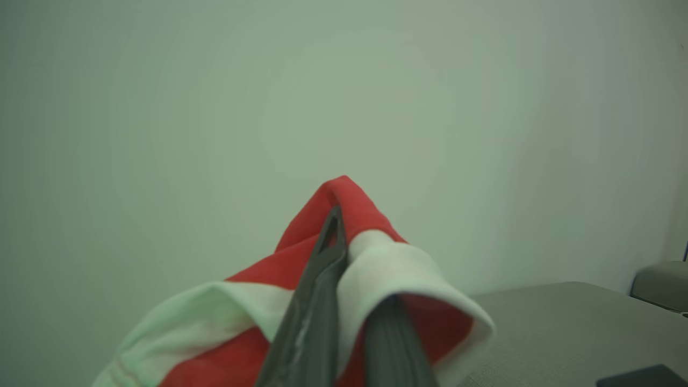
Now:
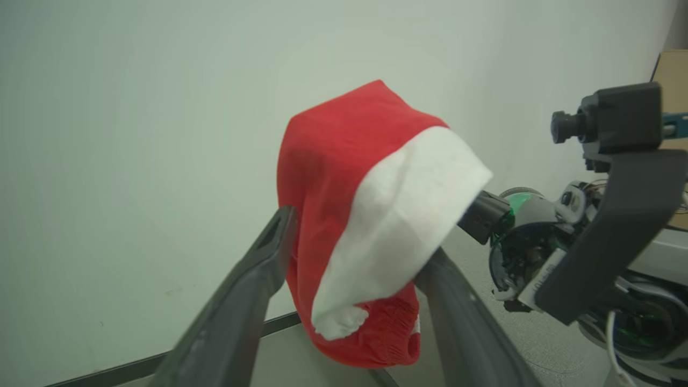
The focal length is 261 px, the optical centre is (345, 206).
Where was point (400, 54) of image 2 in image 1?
[439, 148]
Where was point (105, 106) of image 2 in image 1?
[198, 202]
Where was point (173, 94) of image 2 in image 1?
[250, 192]
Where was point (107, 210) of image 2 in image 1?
[185, 287]
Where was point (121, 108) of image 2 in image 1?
[210, 204]
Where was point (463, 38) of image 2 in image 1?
[497, 130]
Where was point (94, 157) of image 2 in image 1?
[183, 242]
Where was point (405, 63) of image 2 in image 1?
[443, 155]
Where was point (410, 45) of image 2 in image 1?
[448, 140]
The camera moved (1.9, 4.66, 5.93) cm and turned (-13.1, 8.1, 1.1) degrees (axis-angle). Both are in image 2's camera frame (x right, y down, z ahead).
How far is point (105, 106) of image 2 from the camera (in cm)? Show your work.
Match in image 1: (198, 202)
Lens distortion: too large to triangulate
Depth by eye ≈ 38.4 cm
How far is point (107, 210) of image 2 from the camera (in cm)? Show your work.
Match in image 1: (185, 287)
Lens distortion: too large to triangulate
Depth by eye ≈ 43.6 cm
